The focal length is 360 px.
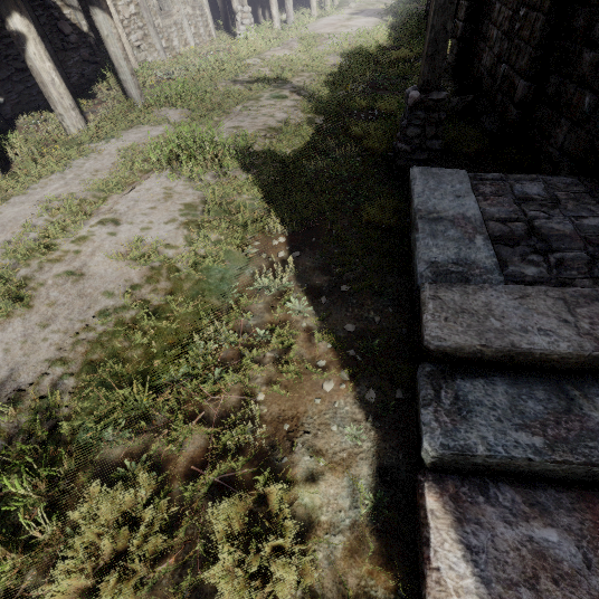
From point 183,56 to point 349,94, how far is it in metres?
8.06

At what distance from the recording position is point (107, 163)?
6487mm

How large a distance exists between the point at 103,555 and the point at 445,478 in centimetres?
231

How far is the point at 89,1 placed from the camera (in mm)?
8245

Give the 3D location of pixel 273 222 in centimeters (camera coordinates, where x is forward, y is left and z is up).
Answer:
(497, 35, 105)

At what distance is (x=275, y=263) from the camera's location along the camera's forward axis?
14.6 ft

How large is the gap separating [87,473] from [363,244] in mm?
3680

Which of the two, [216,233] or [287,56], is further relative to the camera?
[287,56]

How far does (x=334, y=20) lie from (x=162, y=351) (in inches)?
907

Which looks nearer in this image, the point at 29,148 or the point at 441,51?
the point at 441,51

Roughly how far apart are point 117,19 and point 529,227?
1377 cm

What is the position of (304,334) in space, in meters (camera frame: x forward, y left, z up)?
(3.72, -0.06, -0.37)

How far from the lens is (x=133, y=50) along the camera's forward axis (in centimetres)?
1232

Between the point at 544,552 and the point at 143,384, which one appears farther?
the point at 143,384

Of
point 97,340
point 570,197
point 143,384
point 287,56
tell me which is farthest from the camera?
point 287,56

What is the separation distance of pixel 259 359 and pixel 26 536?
2057 mm

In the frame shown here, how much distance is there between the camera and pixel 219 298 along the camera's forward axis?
4035mm

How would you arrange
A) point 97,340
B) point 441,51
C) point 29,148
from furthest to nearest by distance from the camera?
point 29,148
point 441,51
point 97,340

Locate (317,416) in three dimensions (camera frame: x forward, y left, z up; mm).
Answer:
(3072, -167, -1012)

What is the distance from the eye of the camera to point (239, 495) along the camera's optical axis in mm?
2671

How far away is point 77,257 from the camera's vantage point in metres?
4.53

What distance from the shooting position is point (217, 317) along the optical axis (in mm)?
3815

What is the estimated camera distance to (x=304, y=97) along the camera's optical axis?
8703mm
